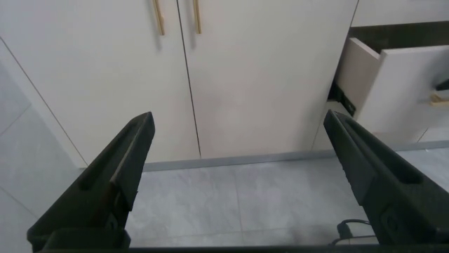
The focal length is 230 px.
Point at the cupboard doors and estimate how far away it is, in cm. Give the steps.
Position in the image: (266, 70)
Edge pixels: (190, 79), (332, 79)
Size in the image = 332 − 190 = 142 px
Physical size ≈ 41.6 cm
Depth = focal length × physical size ÷ size in the image = 230 × 41.6 ÷ 142 = 67.4 cm
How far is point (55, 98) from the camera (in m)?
0.627
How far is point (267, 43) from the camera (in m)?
0.585
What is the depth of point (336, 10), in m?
0.544
